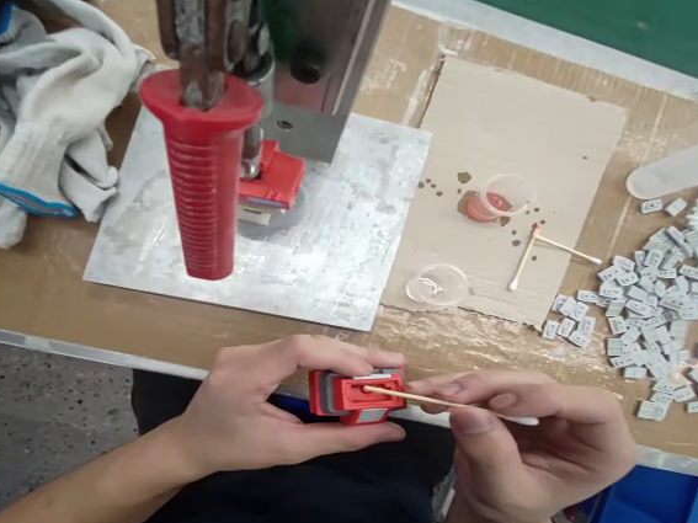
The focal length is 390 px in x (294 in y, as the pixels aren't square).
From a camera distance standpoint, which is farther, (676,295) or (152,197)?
(676,295)

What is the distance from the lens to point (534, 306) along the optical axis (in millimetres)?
314

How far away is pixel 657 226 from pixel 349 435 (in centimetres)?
34.7

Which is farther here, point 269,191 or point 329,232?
point 329,232

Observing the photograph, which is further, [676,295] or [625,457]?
[676,295]

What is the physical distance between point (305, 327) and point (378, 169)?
0.16 metres

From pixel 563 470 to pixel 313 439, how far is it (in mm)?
108

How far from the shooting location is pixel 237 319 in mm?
269

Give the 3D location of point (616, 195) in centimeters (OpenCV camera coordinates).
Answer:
(21.6, -6.7, 35.1)

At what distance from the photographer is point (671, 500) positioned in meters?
0.46

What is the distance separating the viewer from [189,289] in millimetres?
254

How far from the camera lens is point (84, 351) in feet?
0.81

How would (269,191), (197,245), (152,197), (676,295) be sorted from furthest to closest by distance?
1. (676,295)
2. (152,197)
3. (269,191)
4. (197,245)

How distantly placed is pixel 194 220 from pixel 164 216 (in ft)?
0.55

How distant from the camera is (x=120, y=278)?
0.25 meters

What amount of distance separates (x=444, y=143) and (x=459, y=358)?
0.22 metres

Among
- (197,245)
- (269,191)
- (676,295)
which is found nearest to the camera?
(197,245)

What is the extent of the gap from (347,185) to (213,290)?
0.14 m

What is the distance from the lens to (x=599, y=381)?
316 mm

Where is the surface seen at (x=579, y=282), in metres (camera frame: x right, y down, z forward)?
(0.184, 0.025, 0.328)

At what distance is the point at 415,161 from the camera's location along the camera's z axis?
0.30 m

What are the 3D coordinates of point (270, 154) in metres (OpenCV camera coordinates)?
(-0.038, -0.065, 0.195)

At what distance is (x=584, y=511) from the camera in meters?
0.54
